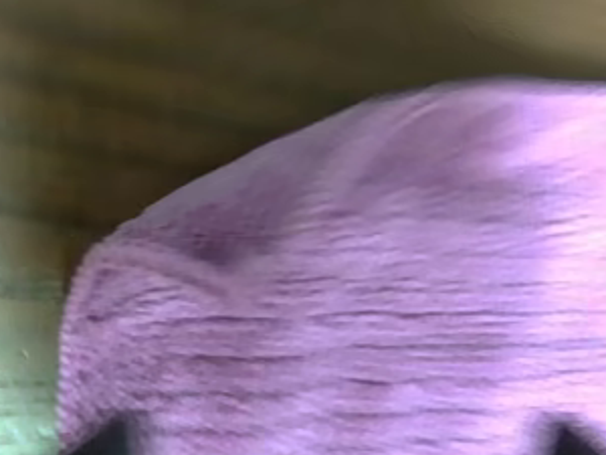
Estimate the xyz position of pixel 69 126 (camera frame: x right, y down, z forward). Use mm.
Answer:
(-44, -19, 127)

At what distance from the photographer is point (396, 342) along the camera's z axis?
15.4 centimetres

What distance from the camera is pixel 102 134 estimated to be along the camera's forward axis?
5.06 inches

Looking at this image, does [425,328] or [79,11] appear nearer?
[79,11]

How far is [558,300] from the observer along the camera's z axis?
0.169m

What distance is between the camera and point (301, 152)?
142 millimetres

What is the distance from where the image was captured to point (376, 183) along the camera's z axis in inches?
5.84

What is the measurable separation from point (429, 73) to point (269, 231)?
5.2cm

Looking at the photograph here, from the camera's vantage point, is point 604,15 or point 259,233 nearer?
point 259,233

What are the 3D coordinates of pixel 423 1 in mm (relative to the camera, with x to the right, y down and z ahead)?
(27, -51, 146)

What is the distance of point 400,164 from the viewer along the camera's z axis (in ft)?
0.492

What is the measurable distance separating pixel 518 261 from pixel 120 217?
96mm

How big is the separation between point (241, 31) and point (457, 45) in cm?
5.2

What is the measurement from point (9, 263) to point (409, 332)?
8.7 centimetres

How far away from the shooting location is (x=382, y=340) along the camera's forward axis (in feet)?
0.501

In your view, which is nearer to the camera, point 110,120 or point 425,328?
point 110,120

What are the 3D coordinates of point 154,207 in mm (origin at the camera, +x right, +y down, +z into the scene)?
(-30, -4, 134)

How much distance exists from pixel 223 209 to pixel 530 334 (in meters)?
0.088

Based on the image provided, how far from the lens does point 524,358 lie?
0.168 meters

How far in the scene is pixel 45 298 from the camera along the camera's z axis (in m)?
0.130

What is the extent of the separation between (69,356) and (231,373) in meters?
0.032
